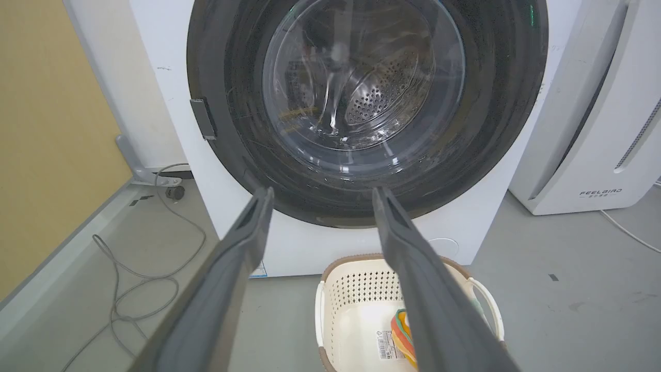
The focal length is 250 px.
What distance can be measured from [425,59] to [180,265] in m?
0.806

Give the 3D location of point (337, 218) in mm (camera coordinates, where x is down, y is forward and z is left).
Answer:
(73, 480, -21)

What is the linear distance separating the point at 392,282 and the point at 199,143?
0.490 meters

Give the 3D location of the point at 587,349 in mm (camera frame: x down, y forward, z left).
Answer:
(354, 483, -549)

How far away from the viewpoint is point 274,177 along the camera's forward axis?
0.434 metres

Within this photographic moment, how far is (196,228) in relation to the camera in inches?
33.54

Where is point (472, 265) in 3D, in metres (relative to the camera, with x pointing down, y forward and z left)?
(0.232, 0.670, -0.395)

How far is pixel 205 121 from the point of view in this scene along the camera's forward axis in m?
0.364

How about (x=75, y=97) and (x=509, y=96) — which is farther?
(x=75, y=97)

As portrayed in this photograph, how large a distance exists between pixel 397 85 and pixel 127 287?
0.855 metres

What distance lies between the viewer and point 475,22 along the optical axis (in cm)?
31.8

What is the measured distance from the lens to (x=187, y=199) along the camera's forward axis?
3.229 feet

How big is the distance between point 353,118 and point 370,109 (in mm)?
33

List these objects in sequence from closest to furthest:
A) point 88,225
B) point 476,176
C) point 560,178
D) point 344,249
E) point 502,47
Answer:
point 502,47 → point 476,176 → point 344,249 → point 560,178 → point 88,225

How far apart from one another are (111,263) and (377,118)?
88.9 cm

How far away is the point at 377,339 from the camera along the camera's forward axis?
530mm

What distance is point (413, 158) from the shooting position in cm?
45.3

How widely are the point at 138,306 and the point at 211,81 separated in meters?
0.635

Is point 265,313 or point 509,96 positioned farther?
point 265,313

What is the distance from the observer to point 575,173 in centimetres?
67.4

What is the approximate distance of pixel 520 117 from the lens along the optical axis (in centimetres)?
35.7

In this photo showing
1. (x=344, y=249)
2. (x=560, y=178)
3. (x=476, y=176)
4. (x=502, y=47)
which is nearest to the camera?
(x=502, y=47)

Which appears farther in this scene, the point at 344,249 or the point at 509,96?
the point at 344,249
